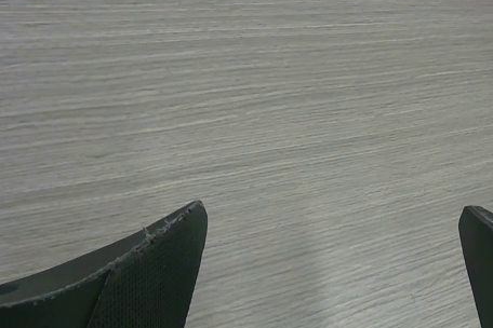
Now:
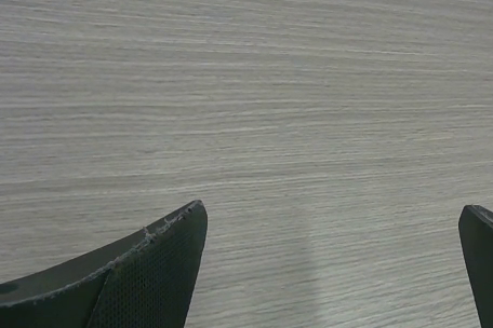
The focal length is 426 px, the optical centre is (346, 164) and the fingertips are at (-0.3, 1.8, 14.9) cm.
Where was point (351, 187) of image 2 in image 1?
[321, 171]
